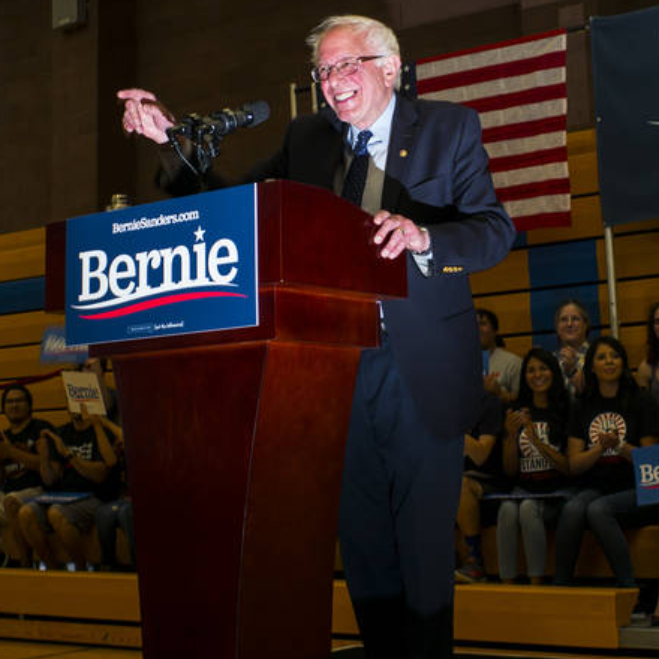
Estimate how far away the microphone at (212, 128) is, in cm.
196.8
